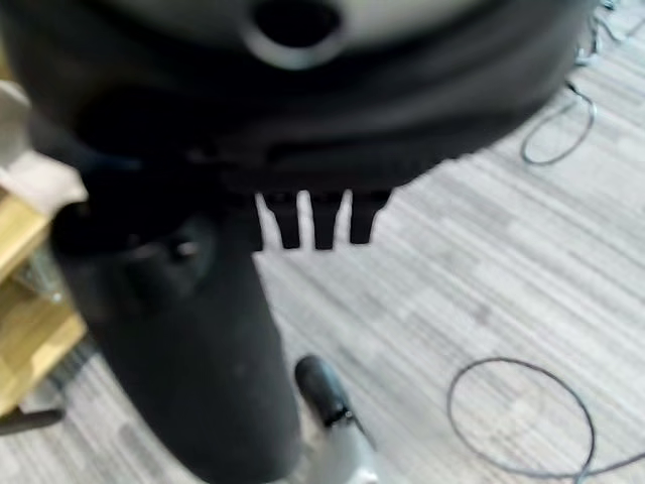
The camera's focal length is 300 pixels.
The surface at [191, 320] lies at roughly 6.8 cm from the camera.
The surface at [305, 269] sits 58.9 cm from the camera.
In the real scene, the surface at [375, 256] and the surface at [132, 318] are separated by 54.1 cm, point to point.
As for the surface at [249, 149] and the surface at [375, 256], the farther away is the surface at [375, 256].
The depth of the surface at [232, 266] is 7.4 cm.
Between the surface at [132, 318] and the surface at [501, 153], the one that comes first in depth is the surface at [132, 318].
